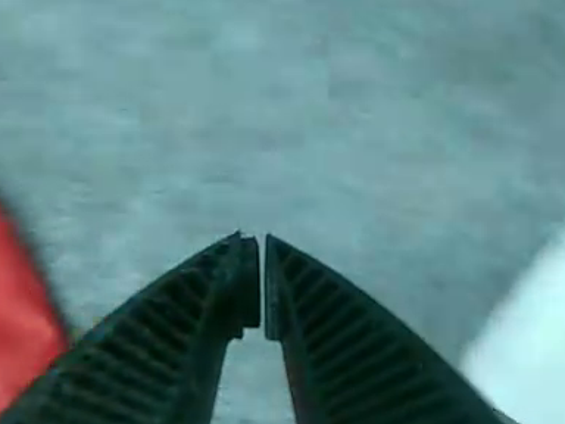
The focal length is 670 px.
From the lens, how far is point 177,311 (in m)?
0.11

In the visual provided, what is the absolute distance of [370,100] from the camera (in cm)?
18.2

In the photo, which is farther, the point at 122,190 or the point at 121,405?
the point at 122,190

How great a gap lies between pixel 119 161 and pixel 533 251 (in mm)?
124

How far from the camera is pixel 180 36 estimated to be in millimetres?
177

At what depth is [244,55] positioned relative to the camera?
0.18 m

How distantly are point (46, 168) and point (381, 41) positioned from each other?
0.336ft

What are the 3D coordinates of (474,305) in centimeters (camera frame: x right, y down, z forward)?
(5.9, 2.9, 20.8)

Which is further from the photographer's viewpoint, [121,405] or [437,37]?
[437,37]

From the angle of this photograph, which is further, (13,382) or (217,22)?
(13,382)

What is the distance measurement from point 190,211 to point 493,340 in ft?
0.34

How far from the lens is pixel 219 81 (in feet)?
0.60

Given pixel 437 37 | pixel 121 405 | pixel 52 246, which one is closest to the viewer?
pixel 121 405

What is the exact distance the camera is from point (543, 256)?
199 mm

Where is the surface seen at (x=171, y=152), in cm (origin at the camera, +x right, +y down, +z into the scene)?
(-3.2, -1.7, 19.1)

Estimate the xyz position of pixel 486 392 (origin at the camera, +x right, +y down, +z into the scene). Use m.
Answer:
(0.067, 0.059, 0.223)

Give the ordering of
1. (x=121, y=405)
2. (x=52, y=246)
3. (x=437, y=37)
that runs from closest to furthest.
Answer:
1. (x=121, y=405)
2. (x=437, y=37)
3. (x=52, y=246)

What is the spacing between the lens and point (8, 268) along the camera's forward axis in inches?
8.04

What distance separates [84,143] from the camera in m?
0.19

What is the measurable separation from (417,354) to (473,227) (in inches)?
4.10

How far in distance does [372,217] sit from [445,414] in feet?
0.36

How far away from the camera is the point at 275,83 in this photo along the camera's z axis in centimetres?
18.1

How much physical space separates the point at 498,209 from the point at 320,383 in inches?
4.51
